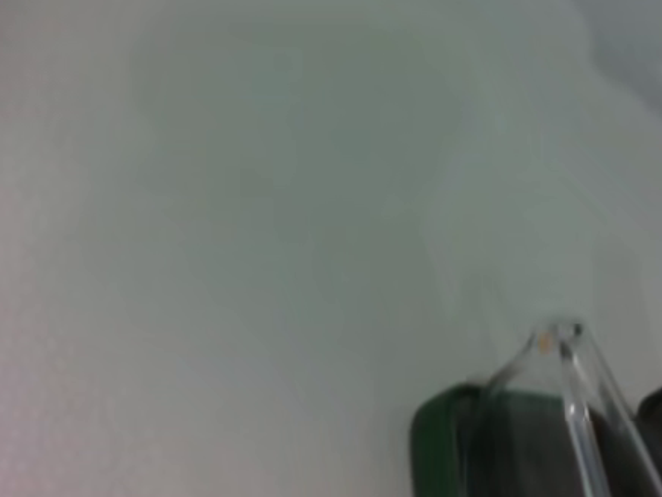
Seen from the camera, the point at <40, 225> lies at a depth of twenty-one centimetres.
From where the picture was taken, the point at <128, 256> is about twenty-two centimetres away.
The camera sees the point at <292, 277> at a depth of twenty-four centimetres.
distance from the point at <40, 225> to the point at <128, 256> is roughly two centimetres
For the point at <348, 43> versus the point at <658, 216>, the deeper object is the point at <658, 216>.
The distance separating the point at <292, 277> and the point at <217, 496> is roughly six centimetres.
